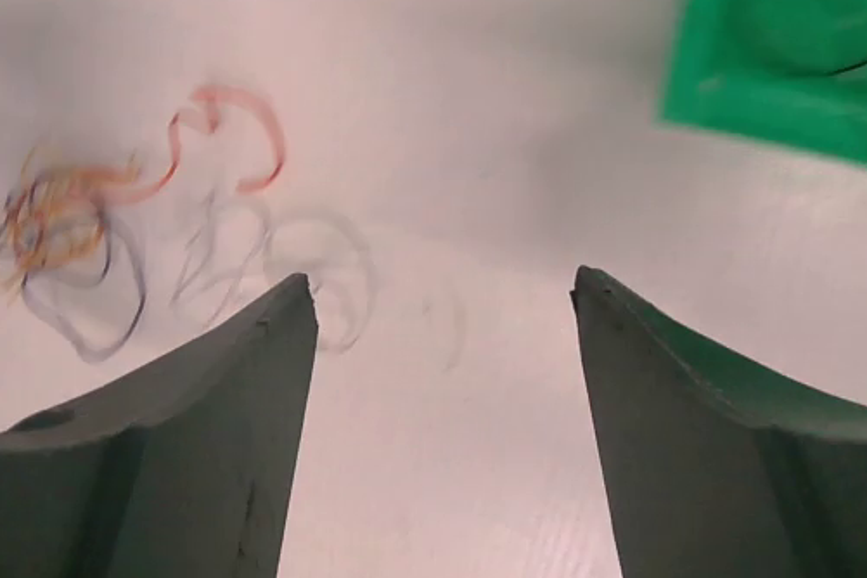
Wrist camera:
fingertip-to-green tray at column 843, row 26 lateral offset (centimetres; use signs: + is right): 13.7
the green tray camera depth (centimetres): 23.1
